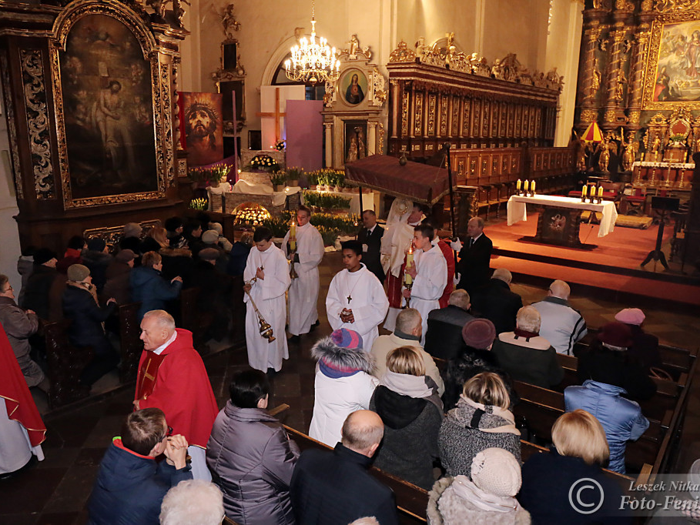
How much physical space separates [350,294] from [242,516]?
10.1ft

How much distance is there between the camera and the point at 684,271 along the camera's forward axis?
1095 centimetres

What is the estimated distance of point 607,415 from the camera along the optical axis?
3.71 meters

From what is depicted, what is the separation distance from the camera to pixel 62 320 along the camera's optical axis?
5.56 metres

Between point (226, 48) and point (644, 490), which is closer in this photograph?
point (644, 490)

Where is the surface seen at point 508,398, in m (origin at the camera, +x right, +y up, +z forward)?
(0.90, -0.77, 3.13)

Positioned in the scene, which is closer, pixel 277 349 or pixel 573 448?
pixel 573 448

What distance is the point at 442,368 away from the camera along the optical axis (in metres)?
5.17

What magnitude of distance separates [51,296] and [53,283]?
15cm

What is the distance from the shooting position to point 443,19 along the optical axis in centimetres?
1725

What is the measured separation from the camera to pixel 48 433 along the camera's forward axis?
17.4ft

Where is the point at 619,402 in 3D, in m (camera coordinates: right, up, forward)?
(1.79, -0.93, 3.70)

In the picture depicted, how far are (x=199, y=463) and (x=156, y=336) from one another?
3.68ft

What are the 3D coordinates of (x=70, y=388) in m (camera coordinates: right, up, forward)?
(-3.00, -1.35, 5.80)

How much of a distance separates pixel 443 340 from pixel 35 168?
24.5 feet

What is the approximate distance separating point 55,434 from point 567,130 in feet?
82.1

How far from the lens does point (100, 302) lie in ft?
20.8

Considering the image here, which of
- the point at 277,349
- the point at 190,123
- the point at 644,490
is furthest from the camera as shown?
the point at 190,123

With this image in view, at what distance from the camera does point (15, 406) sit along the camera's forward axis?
4476 mm

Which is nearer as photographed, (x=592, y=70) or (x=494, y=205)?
(x=494, y=205)

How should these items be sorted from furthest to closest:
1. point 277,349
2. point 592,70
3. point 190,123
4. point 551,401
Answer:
point 592,70 > point 190,123 > point 277,349 > point 551,401

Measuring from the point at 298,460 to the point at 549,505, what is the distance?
126 cm

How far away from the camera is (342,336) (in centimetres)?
382
